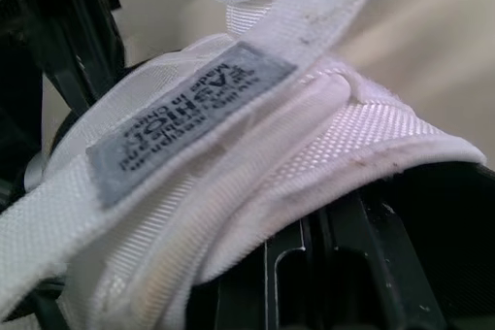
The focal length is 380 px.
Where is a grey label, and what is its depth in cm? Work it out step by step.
Location: (126, 156)
Opposite edges: (95, 181), (265, 54)
Apparent span = sqrt((265 - 95)^2 + (181 - 54)^2) = 212 px
Real span ≈ 3.6 cm
Distance = focal length * real span / apparent span = 380 * 3.6 / 212 = 6.5 cm
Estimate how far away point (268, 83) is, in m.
0.065
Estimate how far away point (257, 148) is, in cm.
6.1
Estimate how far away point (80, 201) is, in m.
0.063
